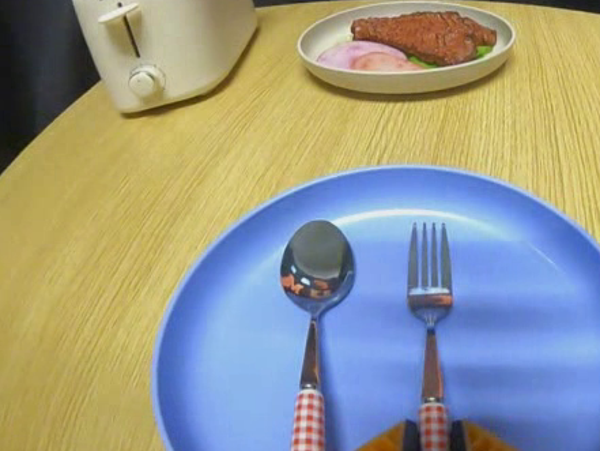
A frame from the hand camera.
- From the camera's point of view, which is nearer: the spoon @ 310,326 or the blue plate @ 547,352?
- Closer: the blue plate
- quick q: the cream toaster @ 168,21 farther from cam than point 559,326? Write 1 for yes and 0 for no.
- 1
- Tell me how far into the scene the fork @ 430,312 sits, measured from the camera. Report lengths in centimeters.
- Somewhere near 18.8 cm.
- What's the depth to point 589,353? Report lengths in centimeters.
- I'd say 15.0 cm.
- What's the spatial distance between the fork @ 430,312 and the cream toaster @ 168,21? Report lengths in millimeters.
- Around 339 mm.
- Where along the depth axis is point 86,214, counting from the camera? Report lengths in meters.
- 0.323 m or so.
